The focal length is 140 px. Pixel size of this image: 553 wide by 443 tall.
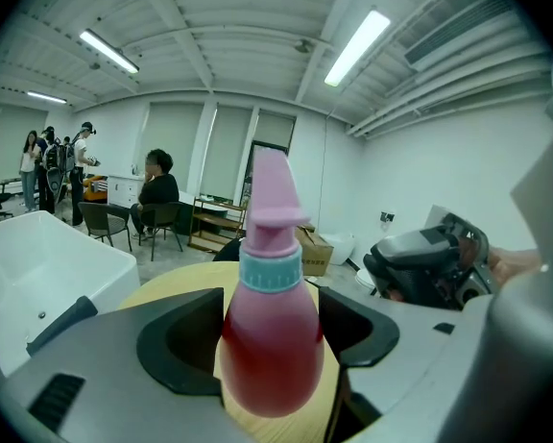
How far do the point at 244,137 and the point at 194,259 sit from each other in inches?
91.74

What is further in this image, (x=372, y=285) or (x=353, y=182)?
(x=353, y=182)

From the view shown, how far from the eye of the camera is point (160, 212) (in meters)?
1.215

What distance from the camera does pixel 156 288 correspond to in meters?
0.276

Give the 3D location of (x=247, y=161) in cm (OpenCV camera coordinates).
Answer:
(-54.9, -113.6, 259.0)

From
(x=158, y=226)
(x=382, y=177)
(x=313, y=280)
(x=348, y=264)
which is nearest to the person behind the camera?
(x=158, y=226)

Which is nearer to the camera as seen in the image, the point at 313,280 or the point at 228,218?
the point at 313,280

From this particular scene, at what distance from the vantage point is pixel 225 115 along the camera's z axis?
237.5 centimetres

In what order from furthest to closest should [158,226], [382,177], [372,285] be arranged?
[382,177], [158,226], [372,285]

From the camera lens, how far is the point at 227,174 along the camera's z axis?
2.632 meters

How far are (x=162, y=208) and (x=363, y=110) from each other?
337.4 cm

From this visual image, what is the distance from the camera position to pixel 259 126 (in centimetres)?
251.0

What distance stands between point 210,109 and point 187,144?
0.828 metres

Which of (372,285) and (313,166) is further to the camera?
(313,166)

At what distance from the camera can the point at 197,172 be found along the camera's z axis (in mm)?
2432

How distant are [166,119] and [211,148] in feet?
4.129

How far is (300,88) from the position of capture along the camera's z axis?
1.764 metres

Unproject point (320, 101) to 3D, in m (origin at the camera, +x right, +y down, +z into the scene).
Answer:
(0.827, -2.192, 2.149)

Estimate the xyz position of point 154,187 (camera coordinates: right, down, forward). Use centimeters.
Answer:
(-115.5, -31.9, 108.9)

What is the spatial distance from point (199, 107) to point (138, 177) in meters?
1.799

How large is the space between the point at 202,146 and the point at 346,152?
2.793 metres

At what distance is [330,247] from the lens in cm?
177.3

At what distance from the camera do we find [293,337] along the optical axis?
0.203ft
